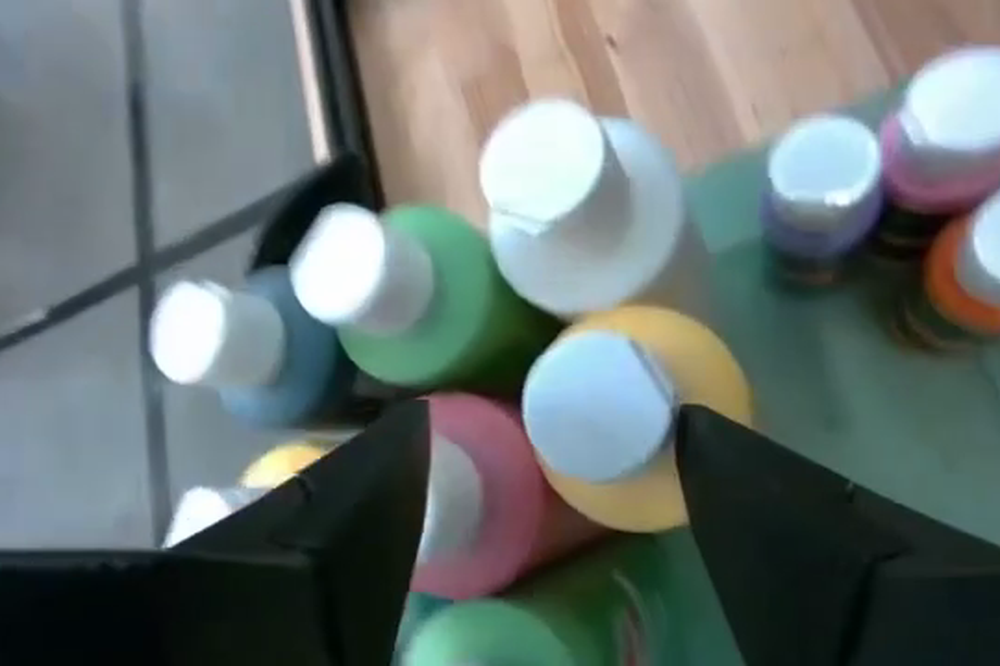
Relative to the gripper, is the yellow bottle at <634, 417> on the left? Nope
